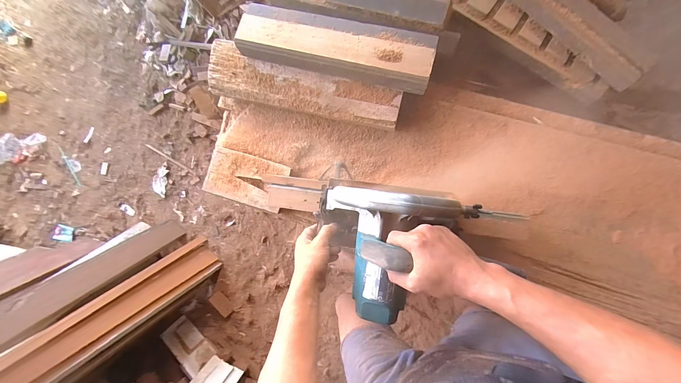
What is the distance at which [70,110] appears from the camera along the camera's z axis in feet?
4.841

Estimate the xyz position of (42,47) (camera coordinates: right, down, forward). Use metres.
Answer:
(-1.495, -0.722, 1.440)

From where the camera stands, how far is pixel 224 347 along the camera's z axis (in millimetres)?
1309

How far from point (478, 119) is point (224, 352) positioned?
1.395m

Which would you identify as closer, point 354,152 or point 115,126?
point 354,152

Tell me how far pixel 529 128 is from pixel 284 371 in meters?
0.672

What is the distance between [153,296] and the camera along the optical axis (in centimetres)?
112.4

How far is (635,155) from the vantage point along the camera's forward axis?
1.935 feet

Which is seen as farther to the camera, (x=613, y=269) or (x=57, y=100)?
(x=57, y=100)

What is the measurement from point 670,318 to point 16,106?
256.5cm

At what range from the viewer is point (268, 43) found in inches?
24.14

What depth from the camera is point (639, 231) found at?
0.594m

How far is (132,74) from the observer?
4.557 ft

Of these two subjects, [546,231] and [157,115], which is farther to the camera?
[157,115]

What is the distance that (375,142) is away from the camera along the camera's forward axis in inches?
26.71

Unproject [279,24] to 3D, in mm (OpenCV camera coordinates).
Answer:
(-131, -361, 621)

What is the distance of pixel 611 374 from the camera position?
0.264 m

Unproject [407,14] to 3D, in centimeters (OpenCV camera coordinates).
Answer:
(14.2, -37.2, 60.5)

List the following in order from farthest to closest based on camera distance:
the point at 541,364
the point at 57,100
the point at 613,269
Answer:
the point at 57,100 → the point at 613,269 → the point at 541,364

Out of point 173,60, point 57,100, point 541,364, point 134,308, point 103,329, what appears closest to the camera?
point 541,364

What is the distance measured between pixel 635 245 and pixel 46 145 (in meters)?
2.296

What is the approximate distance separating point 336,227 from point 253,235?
2.950 ft

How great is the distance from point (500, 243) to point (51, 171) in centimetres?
203.4
